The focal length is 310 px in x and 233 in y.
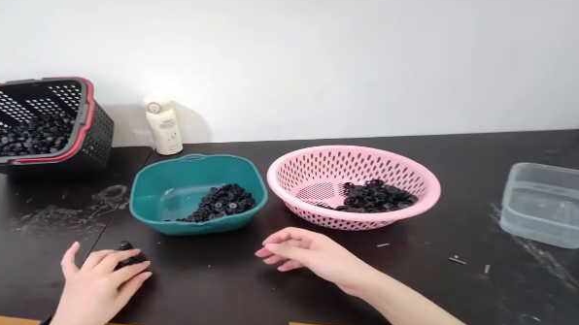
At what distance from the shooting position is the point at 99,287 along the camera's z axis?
0.29 m

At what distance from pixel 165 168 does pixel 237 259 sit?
250mm

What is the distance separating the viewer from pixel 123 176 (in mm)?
628

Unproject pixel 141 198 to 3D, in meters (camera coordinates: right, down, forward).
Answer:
(-0.243, 0.078, 0.467)

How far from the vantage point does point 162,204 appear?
520 millimetres

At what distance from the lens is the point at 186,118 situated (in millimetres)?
741

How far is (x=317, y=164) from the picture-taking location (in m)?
0.63

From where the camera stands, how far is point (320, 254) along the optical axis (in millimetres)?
377

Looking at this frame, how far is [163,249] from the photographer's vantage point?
444 millimetres

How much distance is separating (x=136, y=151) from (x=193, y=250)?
17.29 inches

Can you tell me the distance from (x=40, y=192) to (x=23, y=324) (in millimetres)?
386

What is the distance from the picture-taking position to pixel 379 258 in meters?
0.47

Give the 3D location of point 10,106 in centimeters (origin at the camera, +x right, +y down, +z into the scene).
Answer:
(-65.1, -18.9, 58.2)

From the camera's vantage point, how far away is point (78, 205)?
52.0 cm

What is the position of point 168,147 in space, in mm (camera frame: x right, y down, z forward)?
(-291, -55, 711)
